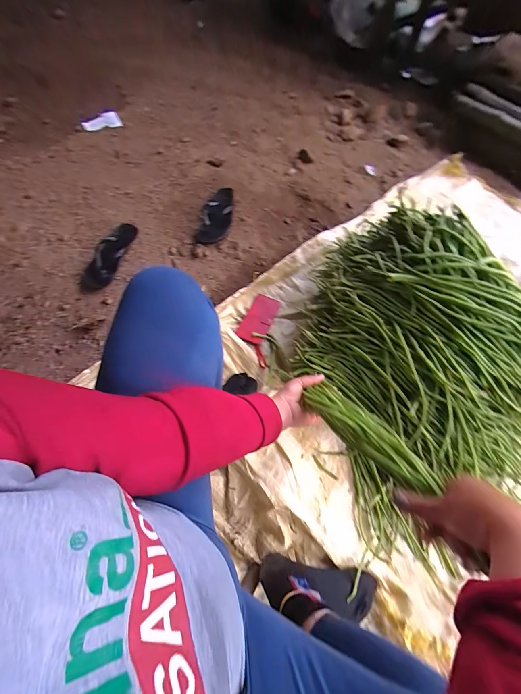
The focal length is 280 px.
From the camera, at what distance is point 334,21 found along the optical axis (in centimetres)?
138.1

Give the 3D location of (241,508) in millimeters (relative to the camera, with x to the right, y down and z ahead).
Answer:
(-42, 365, 625)

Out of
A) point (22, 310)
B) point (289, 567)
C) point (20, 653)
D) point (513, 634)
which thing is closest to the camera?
point (20, 653)

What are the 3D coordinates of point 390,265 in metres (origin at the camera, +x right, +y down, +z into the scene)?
(0.291, -0.183, 0.620)

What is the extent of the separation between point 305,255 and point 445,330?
477mm

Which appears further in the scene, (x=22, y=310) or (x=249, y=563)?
(x=22, y=310)

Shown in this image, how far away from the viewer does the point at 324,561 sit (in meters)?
0.586

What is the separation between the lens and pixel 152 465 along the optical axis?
0.286 m

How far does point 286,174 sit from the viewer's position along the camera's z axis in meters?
1.104

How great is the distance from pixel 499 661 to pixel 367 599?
1.631ft

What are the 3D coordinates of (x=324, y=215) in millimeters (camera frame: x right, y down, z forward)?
(240, -495, 1038)

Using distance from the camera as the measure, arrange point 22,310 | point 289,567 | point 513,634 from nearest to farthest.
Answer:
point 513,634 < point 289,567 < point 22,310

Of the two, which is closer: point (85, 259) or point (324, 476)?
point (324, 476)

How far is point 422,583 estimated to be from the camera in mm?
555

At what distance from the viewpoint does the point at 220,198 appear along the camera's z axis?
1030 mm

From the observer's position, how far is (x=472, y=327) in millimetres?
544

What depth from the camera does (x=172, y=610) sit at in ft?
0.712

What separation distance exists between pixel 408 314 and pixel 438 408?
8.18 inches

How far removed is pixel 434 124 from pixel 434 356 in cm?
115.0

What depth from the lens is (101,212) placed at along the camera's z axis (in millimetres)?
1018

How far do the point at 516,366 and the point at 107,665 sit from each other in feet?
2.344

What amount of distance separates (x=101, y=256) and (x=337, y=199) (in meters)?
0.843
